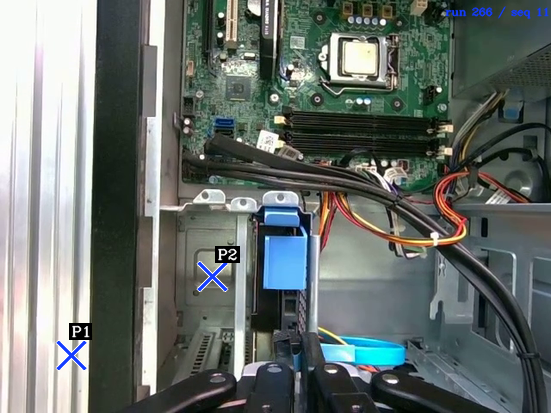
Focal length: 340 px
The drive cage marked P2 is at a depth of 32 centimetres.
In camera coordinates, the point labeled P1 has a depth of 31 centimetres.
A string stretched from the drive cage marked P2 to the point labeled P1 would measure 15 centimetres.
